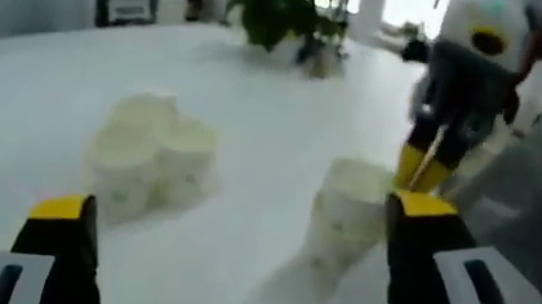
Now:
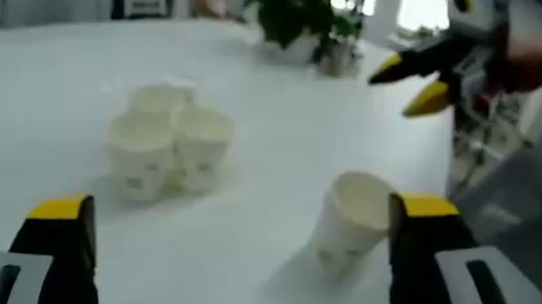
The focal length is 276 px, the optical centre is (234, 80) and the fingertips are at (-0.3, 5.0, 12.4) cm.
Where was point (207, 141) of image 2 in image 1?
[190, 153]
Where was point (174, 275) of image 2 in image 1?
[165, 287]
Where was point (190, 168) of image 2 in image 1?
[176, 180]
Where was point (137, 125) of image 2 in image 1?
[119, 139]
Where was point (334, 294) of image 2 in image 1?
[330, 299]
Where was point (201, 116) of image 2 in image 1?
[184, 127]
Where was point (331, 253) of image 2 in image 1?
[324, 259]
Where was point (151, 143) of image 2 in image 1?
[134, 158]
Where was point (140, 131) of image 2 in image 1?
[123, 145]
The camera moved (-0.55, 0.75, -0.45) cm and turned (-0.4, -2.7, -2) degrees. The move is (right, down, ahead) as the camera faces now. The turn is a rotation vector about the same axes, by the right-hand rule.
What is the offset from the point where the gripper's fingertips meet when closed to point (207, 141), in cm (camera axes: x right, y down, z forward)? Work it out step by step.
Same point in image 1: (190, 153)
Lens distortion: small
Without the rotation = (190, 153) rotated by (0.4, 2.7, 2) degrees = (201, 149)
Parallax in y = 149 - 141 = 8 px, too small to triangulate
Depth by eye ~ 26.3 cm
Right of the camera = (x - centre x) * depth / focal length = (207 - 234) * 26.3 / 276 = -2.6 cm
Down from the camera = (y - centre y) * depth / focal length = (141 - 80) * 26.3 / 276 = 5.8 cm
From the fingertips = (right, down, depth) - fingertips = (-2.6, 5.8, 26.3) - (-0.3, 5.0, 12.4) = (-2.3, 0.8, 13.9) cm
Is that point where the fingertips would close? no
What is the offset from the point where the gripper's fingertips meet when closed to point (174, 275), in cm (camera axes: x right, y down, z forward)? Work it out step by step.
Same point in image 1: (165, 287)
Lens distortion: too large to triangulate
Depth by eye ~ 19.5 cm
Right of the camera ~ -5.3 cm
Down from the camera ~ 17.1 cm
From the fingertips = (right, down, depth) - fingertips = (-5.3, 17.1, 19.5) - (-0.3, 5.0, 12.4) = (-5.0, 12.1, 7.1) cm
Is that point where the fingertips would close? no
